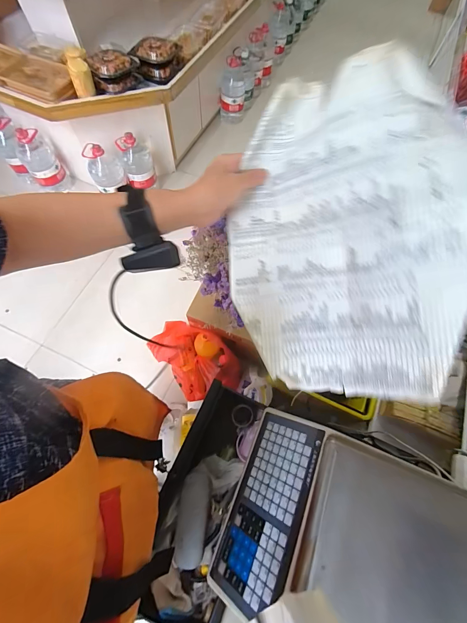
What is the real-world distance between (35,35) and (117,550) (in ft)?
5.980

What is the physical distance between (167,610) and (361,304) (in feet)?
2.086

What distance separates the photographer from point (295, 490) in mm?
463

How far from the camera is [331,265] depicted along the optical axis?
0.354m

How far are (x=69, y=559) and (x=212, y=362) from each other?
82.6cm

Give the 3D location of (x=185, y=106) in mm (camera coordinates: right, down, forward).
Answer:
(-242, -1037, 1405)

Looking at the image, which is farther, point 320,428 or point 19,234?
point 320,428

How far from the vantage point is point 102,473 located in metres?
0.348

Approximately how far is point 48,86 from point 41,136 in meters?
0.410

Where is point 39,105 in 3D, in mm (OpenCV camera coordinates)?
(-760, -814, 1109)

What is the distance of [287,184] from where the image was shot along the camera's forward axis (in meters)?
0.372

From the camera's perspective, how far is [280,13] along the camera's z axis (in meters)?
1.761

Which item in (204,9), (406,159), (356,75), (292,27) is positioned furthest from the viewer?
(292,27)

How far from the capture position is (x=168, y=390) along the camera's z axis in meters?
1.262

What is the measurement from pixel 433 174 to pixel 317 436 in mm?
401

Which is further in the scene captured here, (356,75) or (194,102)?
(194,102)

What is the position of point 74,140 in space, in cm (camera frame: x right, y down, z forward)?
(-81.8, -88.4, 146.1)

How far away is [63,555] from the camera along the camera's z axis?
0.244 m

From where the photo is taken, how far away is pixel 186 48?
1.201 metres

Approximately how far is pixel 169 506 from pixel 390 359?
1.704 feet

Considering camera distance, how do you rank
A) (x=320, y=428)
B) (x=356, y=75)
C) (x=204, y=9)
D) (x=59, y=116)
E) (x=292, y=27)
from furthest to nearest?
(x=292, y=27) → (x=204, y=9) → (x=59, y=116) → (x=320, y=428) → (x=356, y=75)

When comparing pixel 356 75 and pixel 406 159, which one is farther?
pixel 356 75

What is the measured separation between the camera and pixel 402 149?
29.2 centimetres
